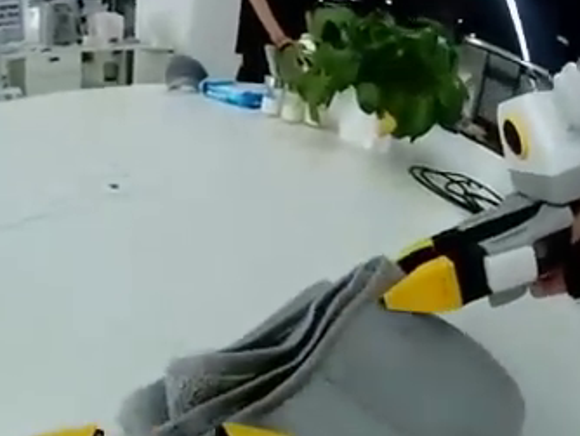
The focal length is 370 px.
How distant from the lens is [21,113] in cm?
55.5

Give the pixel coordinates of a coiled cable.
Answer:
[457, 186]

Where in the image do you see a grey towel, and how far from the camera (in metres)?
(396, 395), 0.159 metres

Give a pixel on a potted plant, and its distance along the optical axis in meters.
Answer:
(388,65), 0.608 meters

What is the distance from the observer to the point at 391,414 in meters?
0.151

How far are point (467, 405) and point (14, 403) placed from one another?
0.239m

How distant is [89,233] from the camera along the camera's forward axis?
275 mm

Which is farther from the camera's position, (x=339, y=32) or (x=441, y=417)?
(x=339, y=32)

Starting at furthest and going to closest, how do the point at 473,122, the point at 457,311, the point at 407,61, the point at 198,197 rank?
the point at 473,122 → the point at 407,61 → the point at 198,197 → the point at 457,311

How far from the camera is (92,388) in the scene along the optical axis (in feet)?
0.512

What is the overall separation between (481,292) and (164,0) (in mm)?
3632

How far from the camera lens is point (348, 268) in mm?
327

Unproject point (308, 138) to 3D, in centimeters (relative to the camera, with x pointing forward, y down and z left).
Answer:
(69.7, -15.1, -4.0)

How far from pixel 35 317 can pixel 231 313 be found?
0.427 ft

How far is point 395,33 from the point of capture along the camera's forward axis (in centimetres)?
59.4

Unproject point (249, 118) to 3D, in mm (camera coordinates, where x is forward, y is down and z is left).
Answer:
(742, -204, 76)

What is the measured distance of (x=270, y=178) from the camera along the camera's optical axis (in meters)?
0.469

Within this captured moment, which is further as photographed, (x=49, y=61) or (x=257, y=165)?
(x=49, y=61)

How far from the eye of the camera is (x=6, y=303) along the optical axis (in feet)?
0.601

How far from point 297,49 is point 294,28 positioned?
0.915 m
